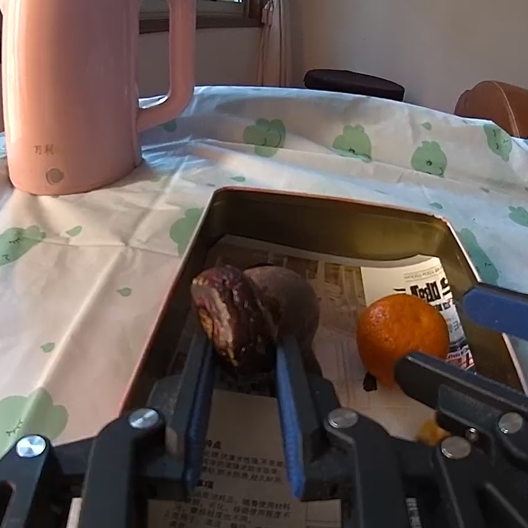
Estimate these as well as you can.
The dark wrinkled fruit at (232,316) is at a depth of 11.2 cm.
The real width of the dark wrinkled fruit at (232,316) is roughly 2.0 cm.
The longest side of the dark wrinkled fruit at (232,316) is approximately 3.7 cm.
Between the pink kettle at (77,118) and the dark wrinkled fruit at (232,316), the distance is 25.5 cm.
